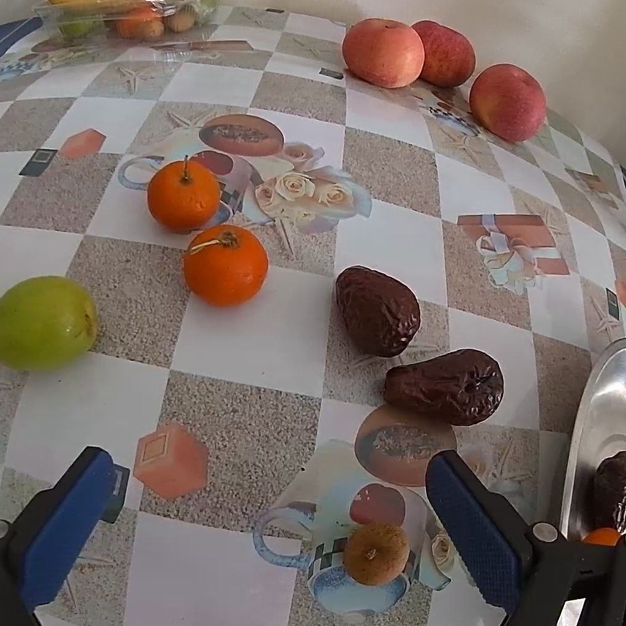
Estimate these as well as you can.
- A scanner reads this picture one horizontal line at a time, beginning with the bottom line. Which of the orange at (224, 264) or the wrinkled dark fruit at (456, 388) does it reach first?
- The wrinkled dark fruit
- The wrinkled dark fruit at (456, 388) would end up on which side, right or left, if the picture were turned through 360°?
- Right
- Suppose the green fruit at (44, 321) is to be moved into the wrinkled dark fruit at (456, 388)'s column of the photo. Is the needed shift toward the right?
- Yes
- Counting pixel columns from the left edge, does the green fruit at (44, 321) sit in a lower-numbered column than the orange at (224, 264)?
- Yes
